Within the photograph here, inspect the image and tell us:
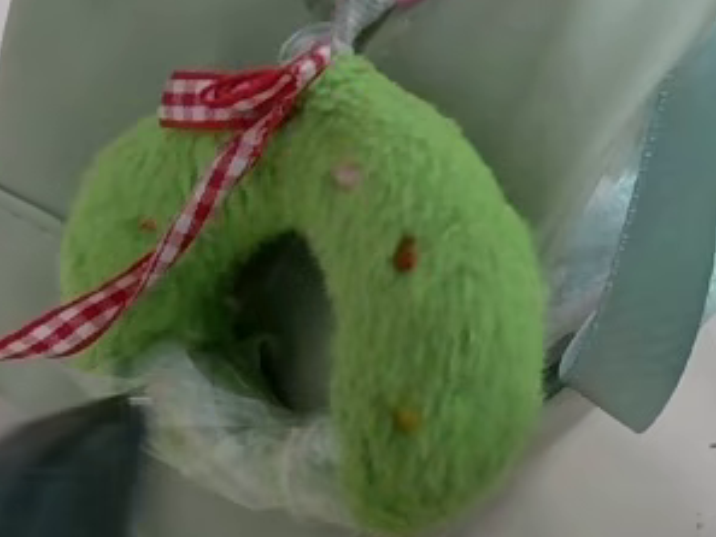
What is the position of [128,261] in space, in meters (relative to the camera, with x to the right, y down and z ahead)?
(-0.028, -0.001, 0.116)

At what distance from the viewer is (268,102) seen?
110 mm

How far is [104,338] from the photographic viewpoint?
120mm

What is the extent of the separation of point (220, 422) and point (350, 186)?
3.5cm

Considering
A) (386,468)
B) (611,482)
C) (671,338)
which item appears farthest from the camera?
(611,482)

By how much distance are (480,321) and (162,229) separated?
41 millimetres

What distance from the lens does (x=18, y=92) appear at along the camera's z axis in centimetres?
14.7

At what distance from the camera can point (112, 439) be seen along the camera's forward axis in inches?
3.65

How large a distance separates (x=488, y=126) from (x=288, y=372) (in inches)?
1.62

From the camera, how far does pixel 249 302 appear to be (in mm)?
126

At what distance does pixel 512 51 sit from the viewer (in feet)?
0.39

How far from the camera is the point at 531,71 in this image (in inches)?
4.72

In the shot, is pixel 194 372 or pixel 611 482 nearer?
pixel 194 372

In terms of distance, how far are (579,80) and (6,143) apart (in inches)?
3.44

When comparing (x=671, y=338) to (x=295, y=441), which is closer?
(x=295, y=441)

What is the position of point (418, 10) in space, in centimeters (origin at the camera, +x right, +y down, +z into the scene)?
(0.8, -3.2, 12.2)

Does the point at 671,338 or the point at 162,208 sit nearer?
the point at 162,208

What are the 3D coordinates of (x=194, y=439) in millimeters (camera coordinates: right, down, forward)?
(-21, 22, 119)

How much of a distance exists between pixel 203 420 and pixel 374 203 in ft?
0.12

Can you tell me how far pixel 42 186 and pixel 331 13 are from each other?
55 millimetres

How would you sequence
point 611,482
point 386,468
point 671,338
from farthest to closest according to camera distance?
1. point 611,482
2. point 671,338
3. point 386,468

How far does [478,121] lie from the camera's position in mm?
122

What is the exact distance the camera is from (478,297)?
0.10m
